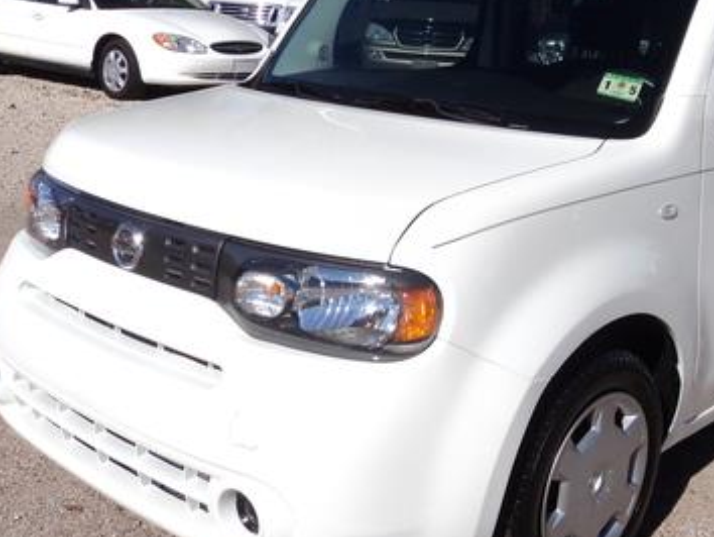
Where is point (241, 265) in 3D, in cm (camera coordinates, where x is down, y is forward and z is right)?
(-1, 271, -27)

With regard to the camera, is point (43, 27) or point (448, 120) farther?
point (43, 27)

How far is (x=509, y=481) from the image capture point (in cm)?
282

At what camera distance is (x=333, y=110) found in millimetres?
3500

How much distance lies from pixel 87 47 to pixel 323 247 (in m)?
11.3

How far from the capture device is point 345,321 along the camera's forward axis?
103 inches

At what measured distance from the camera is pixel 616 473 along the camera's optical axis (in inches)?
126

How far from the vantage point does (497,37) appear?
362 cm

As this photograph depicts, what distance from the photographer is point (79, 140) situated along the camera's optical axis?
3434 millimetres

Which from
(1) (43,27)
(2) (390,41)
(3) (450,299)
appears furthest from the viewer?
(1) (43,27)

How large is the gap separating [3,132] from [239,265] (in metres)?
8.63

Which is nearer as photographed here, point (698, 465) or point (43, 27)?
point (698, 465)

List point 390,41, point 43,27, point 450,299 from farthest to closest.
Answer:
point 43,27
point 390,41
point 450,299

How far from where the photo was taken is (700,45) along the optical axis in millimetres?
3238

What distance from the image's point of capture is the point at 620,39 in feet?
11.1

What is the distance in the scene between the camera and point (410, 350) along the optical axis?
2593 millimetres

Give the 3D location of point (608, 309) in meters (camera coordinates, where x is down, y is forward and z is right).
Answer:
(0.11, 2.89, 0.64)

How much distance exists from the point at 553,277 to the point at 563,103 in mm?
756

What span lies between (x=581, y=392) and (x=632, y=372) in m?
0.25

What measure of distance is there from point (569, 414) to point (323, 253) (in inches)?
31.2

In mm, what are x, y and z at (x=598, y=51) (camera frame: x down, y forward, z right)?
(-655, 3384, 727)

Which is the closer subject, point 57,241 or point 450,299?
point 450,299

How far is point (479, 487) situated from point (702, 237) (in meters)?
1.08
